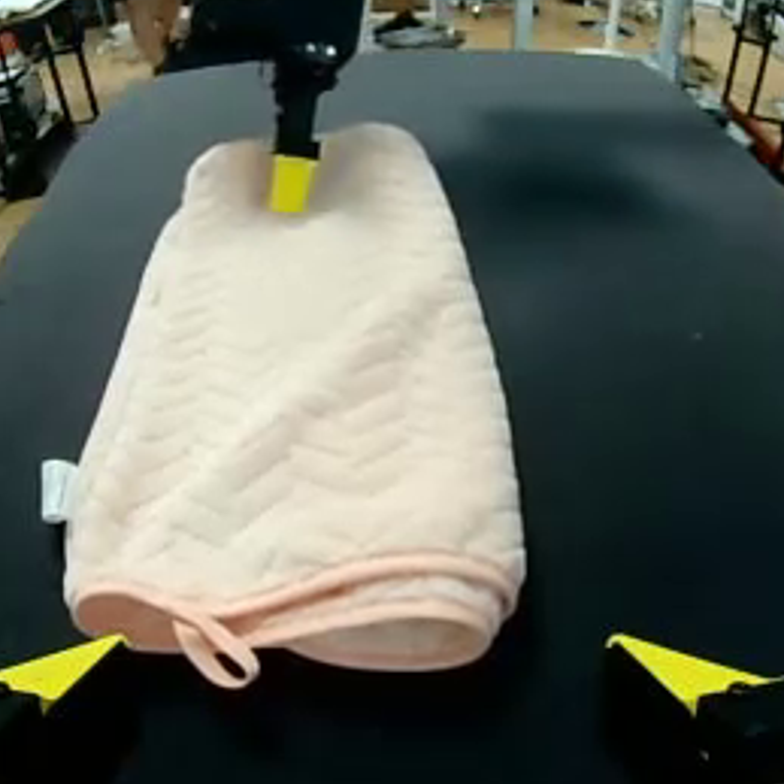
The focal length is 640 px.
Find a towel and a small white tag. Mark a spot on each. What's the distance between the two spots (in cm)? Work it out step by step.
Towel: at (295, 470), depth ~ 24.7 cm
Small white tag: at (52, 510), depth ~ 27.7 cm
Gap across the image ~ 12.2 cm
Depth gap = 27.7 - 24.7 = 3.0 cm
Total distance = sqrt(gap across the image**2 + depth gap**2) = sqrt(12.2**2 + 3.0**2) = 12.6 cm
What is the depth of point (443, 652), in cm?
21.0
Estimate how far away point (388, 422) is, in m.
0.261
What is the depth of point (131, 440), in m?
0.260
